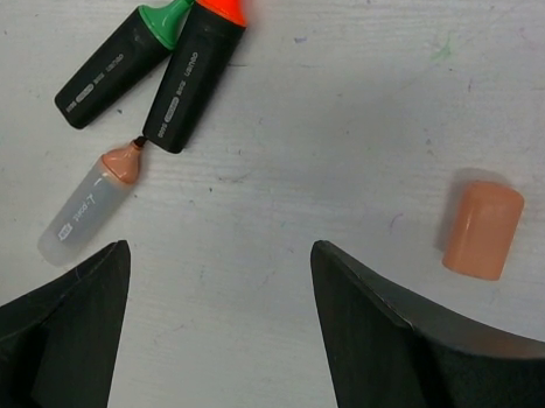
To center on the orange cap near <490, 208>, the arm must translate right.
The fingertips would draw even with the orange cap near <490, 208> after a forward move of 0.03 metres.
